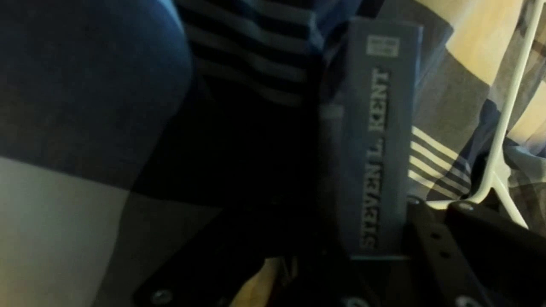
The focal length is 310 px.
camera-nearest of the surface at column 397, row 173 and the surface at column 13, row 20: The surface at column 13, row 20.
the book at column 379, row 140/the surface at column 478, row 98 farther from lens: The surface at column 478, row 98.
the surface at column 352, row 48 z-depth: 10.3 cm.
